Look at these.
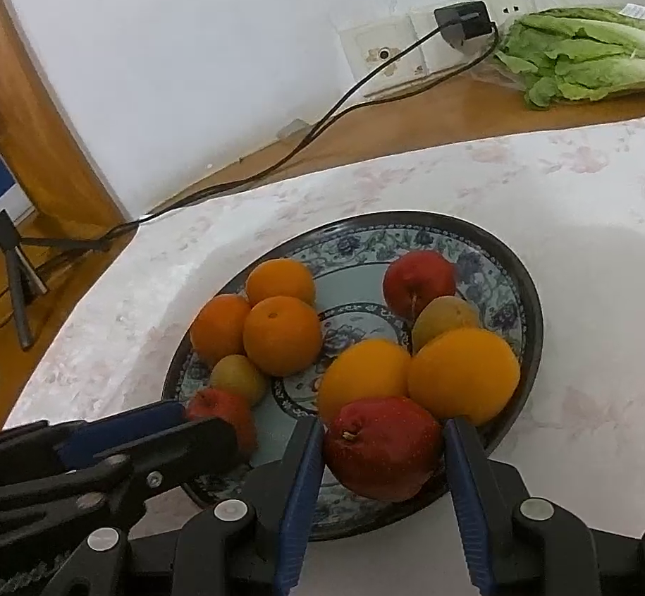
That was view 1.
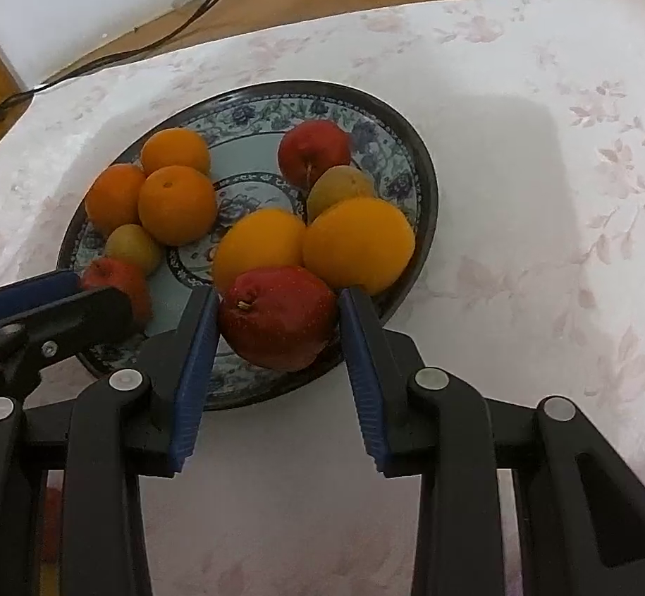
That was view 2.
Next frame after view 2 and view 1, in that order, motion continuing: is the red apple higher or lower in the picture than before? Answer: Lower.
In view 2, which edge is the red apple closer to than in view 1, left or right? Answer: Left.
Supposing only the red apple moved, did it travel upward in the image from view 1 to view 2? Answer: Yes.
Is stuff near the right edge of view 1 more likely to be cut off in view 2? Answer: No.
